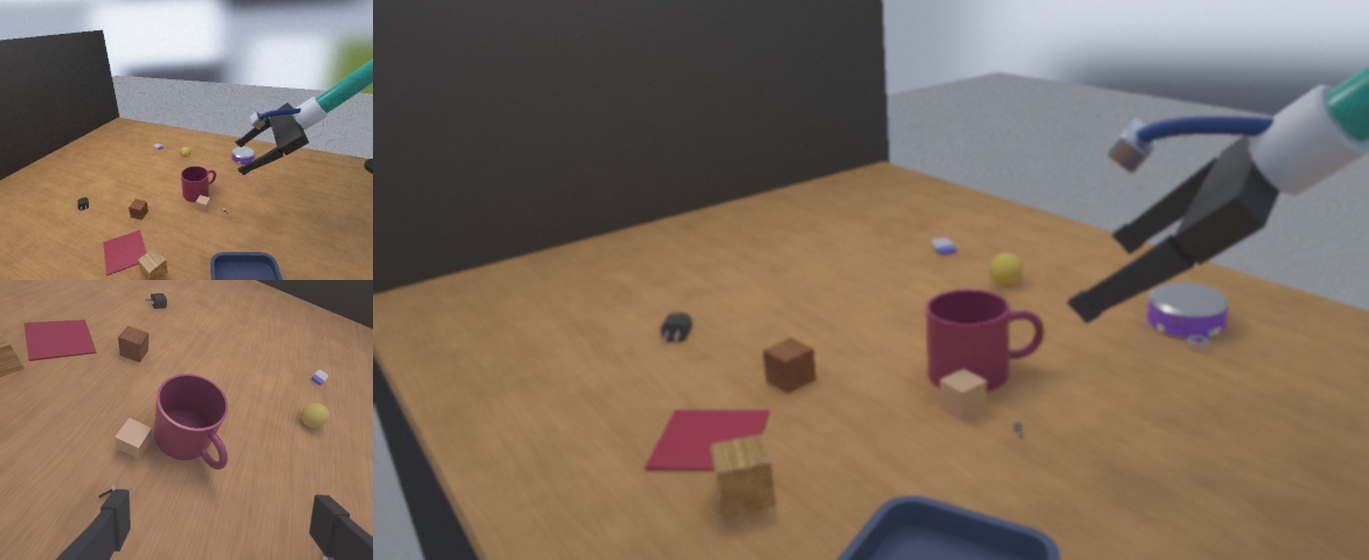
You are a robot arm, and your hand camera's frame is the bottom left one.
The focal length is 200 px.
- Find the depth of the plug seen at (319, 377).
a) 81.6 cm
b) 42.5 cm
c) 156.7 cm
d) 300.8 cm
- b) 42.5 cm
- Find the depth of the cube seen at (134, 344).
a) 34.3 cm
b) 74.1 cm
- a) 34.3 cm
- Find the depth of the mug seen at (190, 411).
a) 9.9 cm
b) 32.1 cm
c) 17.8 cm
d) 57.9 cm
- b) 32.1 cm
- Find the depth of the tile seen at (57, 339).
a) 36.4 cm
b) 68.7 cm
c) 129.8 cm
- a) 36.4 cm
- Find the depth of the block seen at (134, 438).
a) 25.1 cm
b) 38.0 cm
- a) 25.1 cm
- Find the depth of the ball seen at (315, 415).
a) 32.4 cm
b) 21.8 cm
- a) 32.4 cm
